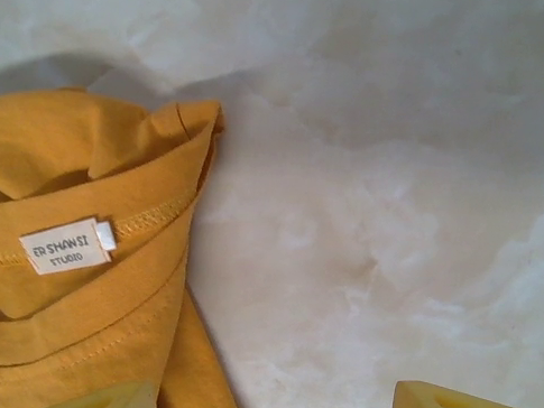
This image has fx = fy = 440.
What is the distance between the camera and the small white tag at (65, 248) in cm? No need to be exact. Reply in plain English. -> 16 cm.
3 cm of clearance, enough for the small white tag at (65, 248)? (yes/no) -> Yes
